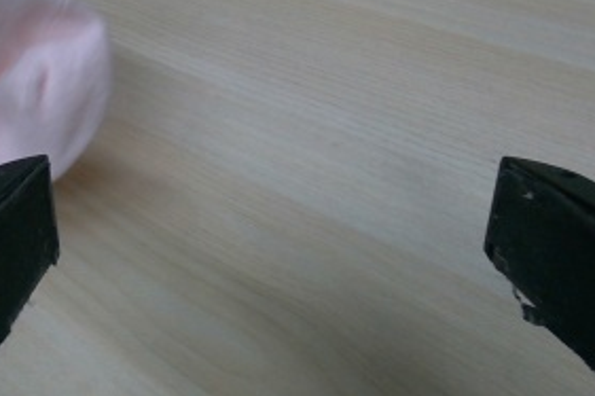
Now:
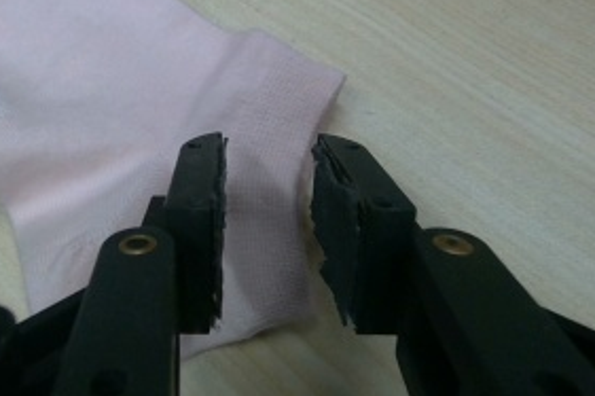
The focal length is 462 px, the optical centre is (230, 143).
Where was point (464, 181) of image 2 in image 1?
[170, 124]
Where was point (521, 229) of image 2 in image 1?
[205, 145]
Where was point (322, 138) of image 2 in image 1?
hidden
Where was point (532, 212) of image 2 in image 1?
[212, 133]
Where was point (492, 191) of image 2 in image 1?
[187, 126]
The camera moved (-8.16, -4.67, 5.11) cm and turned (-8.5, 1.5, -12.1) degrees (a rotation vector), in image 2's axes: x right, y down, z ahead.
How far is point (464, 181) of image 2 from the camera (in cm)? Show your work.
Match in image 1: (170, 124)
Lens distortion: small
With the camera's turn undone = (170, 124) rotated by (8.5, -1.5, 12.1) degrees = (169, 41)
Parallax in x = 169 - 464 = -295 px
Pixels from centre = 169 - 230 = -61 px
Depth = (focal length · move right - pixels from centre · move ahead) / parallax = (462 · (-8.16) - (-61) · 5.11) / (-295) = (-3769.92 - (-311.71)) / (-295) = -3458.21 / (-295) = 11.7 cm
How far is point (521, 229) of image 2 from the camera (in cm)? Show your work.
Match in image 1: (205, 145)
Lens distortion: small
With the camera's turn undone = (205, 145) rotated by (8.5, -1.5, 12.1) degrees = (200, 70)
Parallax in x = 200 - 521 = -321 px
Pixels from centre = 200 - 230 = -30 px
Depth = (focal length · move right - pixels from centre · move ahead) / parallax = (462 · (-8.16) - (-30) · 5.11) / (-321) = (-3769.92 - (-153.3)) / (-321) = -3616.62 / (-321) = 11.3 cm
